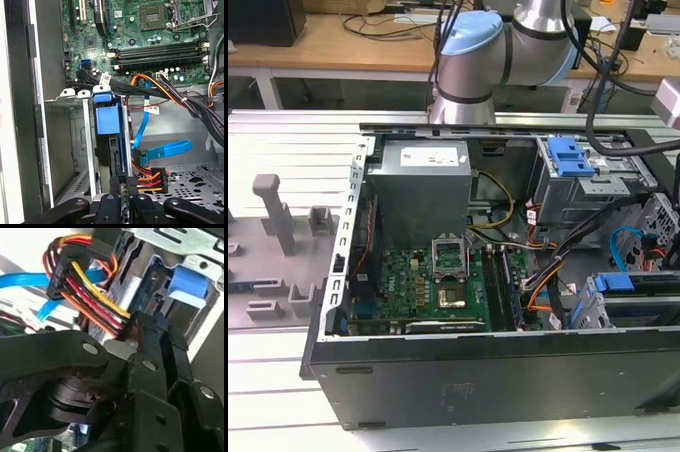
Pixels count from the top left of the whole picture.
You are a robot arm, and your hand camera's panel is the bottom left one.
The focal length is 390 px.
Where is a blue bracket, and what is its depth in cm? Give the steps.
Position in the image: (188, 288)
Opposite edges: (170, 280), (207, 293)
Size in the image = sqrt((207 - 170)**2 + (293 - 280)**2) = 39 px
True size ~ 1.7 cm
Depth = focal length * true size / size in the image = 390 * 1.7 / 39 = 17.0 cm
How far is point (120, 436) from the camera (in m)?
0.089
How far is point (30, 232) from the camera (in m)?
0.302
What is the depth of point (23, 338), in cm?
9.8
